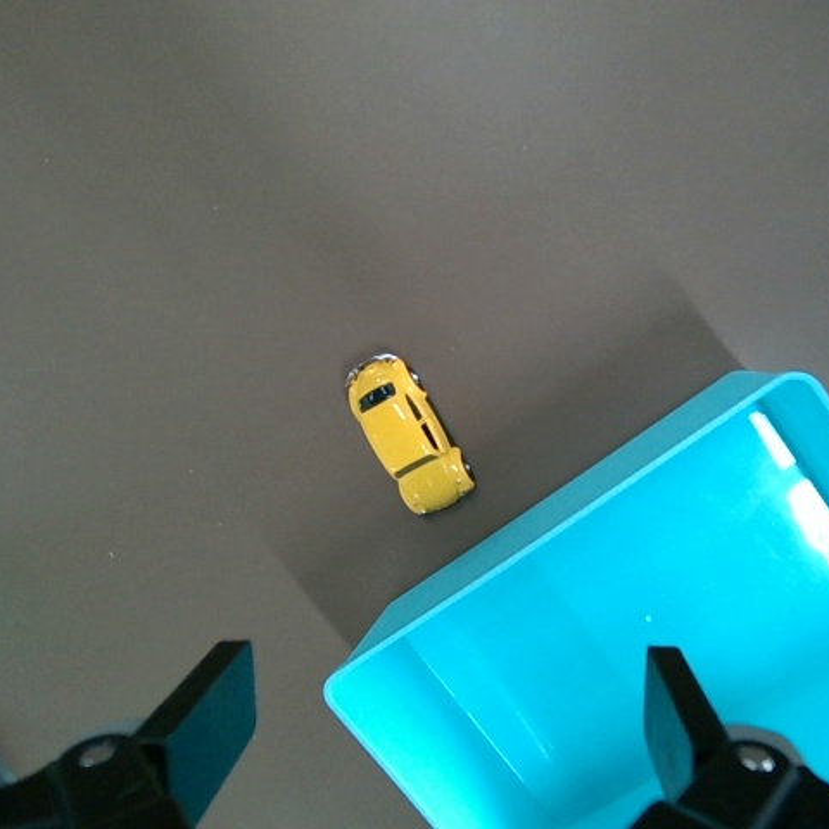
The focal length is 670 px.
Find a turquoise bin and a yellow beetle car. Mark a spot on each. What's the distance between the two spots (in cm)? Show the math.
Turquoise bin: pixel (743, 536), depth ≈ 44.2 cm
Yellow beetle car: pixel (386, 396), depth ≈ 41.8 cm
Gap across the image ≈ 25.0 cm
Depth gap = 44.2 - 41.8 = 2.4 cm
Distance = √(gap across the image² + depth gap²) = √(25.0² + 2.4²) = 25.1 cm
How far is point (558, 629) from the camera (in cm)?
46.5
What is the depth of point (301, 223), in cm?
42.9
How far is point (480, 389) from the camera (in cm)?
44.1
